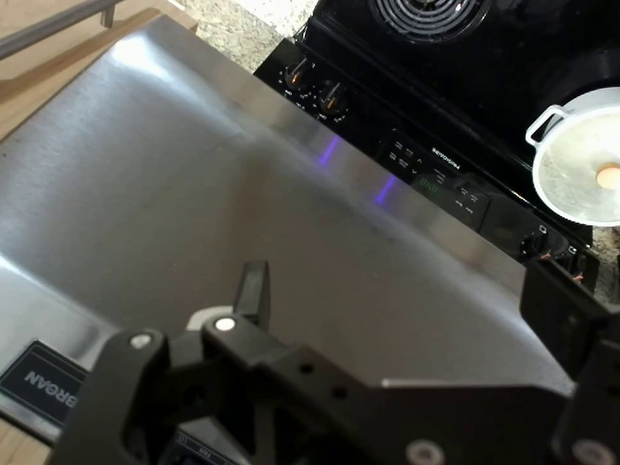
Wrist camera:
Need to know the nearer one: point (x=274, y=72) or point (x=175, y=247). point (x=175, y=247)
Need to know the nearer one: point (x=394, y=357) or point (x=325, y=412). point (x=325, y=412)
Need to know the nearer one: point (x=18, y=442) or point (x=393, y=428). point (x=393, y=428)
Is point (x=352, y=203) at less than 50 centimeters from the camera? yep
